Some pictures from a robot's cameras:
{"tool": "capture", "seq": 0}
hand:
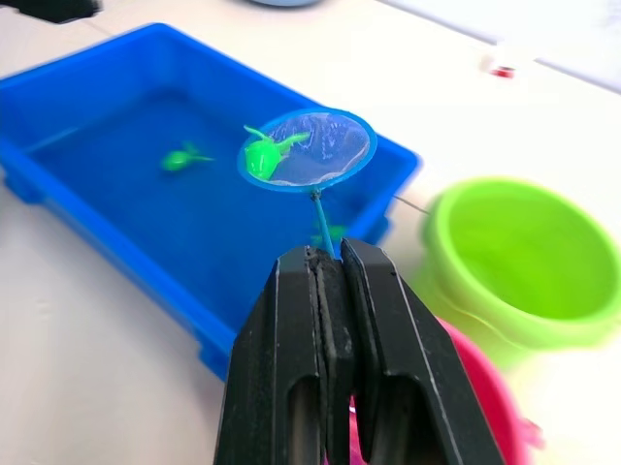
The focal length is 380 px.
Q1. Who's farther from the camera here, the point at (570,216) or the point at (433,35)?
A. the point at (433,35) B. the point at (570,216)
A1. A.

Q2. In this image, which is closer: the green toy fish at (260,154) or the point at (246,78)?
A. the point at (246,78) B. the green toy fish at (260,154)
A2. B.

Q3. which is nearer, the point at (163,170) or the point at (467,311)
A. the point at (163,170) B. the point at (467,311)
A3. B.

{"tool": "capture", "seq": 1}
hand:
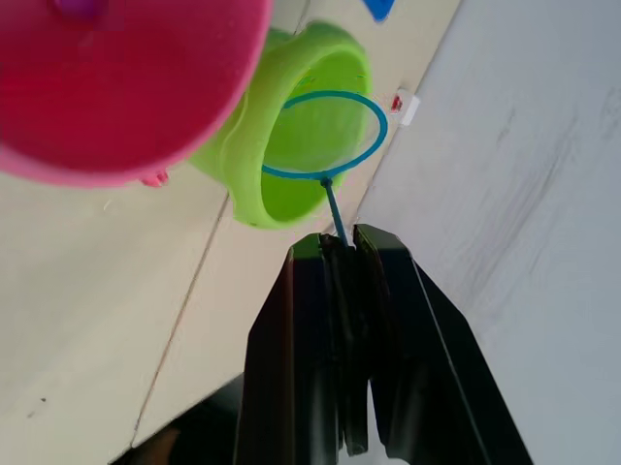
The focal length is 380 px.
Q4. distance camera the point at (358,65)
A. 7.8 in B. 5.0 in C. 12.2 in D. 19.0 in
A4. A.

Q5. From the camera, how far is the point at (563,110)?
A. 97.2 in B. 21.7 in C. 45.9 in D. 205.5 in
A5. B.

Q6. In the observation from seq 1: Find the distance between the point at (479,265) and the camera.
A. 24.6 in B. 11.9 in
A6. A.

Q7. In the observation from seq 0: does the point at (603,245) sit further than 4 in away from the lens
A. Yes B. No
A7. A.

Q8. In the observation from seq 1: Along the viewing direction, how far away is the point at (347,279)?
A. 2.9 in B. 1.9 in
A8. A.

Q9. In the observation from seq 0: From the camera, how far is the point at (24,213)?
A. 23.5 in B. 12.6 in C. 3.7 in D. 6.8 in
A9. B.

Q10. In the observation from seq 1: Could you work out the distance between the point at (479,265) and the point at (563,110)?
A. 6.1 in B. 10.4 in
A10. B.

